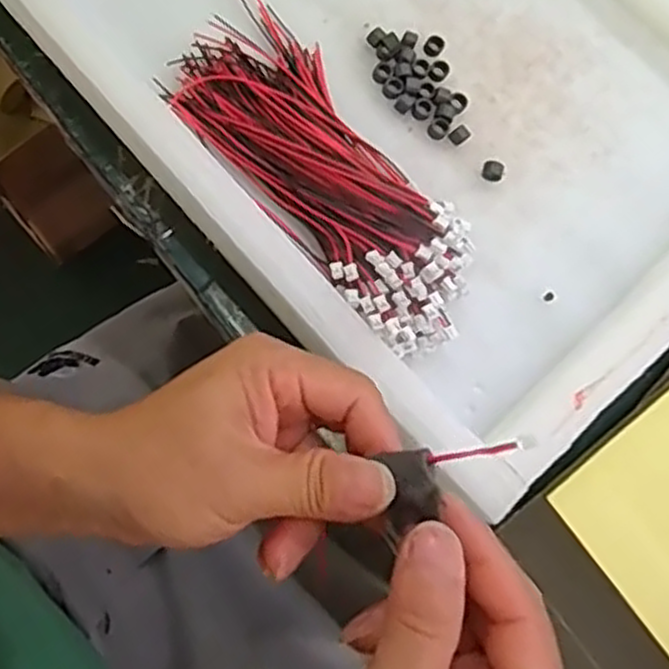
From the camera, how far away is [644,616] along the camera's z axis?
1.273 feet

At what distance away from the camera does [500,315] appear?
0.381 meters

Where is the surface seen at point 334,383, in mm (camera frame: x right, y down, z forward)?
(-1, 15, 279)

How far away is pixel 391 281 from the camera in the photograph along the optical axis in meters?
0.346

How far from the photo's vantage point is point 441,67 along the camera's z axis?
39.4 cm

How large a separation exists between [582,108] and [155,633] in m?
0.403

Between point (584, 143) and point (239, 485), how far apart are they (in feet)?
0.875

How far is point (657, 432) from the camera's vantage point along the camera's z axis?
1.314 ft

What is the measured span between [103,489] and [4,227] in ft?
2.853

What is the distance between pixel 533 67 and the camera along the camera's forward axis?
0.409 metres

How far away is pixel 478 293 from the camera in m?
0.380

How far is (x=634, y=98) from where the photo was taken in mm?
417

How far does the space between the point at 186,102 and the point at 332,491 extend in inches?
7.88

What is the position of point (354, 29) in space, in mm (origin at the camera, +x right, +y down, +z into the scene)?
(11, -166, 393)

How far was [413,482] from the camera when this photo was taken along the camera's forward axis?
0.886 feet

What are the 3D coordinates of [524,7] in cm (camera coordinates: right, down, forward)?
(10.6, -18.5, 41.5)
